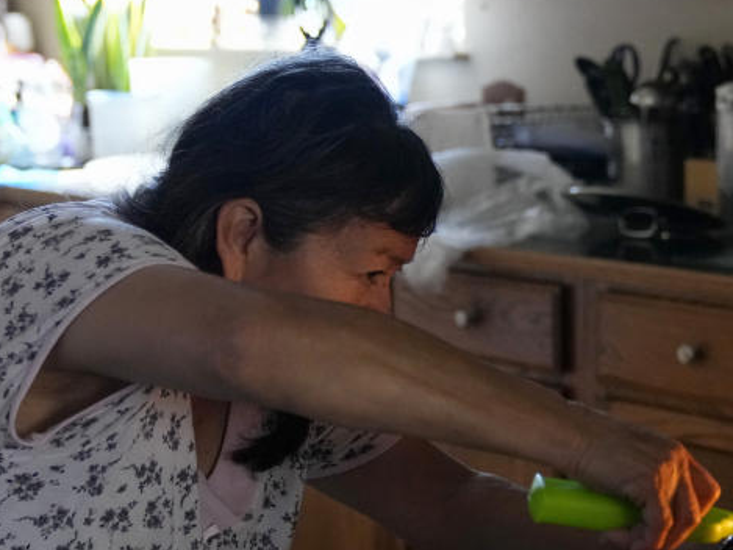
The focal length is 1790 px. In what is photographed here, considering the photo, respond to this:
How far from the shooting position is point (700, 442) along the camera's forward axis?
2.57 m

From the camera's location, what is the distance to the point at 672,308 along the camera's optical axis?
257cm

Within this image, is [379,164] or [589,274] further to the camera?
[589,274]

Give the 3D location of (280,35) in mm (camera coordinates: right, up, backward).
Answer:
(-189, 530, -4003)

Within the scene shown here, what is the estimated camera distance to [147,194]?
4.79ft

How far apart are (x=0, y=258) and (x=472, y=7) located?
2.47m

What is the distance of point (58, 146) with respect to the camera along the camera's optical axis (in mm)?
4199

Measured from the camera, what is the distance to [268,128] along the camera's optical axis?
1.39 meters

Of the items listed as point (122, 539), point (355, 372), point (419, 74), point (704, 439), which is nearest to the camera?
point (355, 372)

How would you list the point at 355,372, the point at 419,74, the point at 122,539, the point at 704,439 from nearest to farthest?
1. the point at 355,372
2. the point at 122,539
3. the point at 704,439
4. the point at 419,74

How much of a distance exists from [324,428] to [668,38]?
1.95m

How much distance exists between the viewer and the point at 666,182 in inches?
123

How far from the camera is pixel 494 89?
11.5 feet

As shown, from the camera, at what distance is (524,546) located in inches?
57.5

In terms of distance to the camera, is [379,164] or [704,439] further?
[704,439]

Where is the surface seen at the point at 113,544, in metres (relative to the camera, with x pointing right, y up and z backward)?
(-0.19, -0.20, -1.35)

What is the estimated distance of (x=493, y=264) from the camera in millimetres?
2808

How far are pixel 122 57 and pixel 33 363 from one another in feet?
10.6

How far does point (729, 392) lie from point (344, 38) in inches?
64.5

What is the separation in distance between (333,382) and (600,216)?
185cm

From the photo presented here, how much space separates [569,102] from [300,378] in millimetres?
2438

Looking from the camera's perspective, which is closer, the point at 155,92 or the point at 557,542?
the point at 557,542

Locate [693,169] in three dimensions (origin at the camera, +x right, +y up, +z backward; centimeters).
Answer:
(56, 18, -306)
